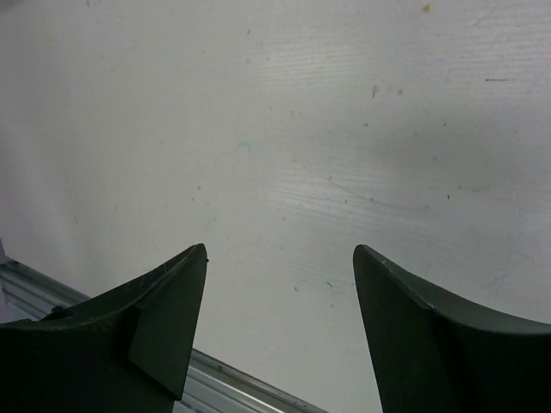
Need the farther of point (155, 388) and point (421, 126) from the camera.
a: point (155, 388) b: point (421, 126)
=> b
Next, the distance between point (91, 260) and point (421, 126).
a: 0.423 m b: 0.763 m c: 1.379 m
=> a
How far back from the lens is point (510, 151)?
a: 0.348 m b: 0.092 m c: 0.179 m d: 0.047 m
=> c
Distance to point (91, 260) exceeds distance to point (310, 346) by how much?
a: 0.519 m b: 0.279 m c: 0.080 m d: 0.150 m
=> d
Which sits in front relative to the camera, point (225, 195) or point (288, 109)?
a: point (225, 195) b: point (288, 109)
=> b
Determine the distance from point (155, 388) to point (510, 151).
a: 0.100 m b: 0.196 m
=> b
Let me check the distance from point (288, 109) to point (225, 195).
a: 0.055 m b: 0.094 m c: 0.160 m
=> b
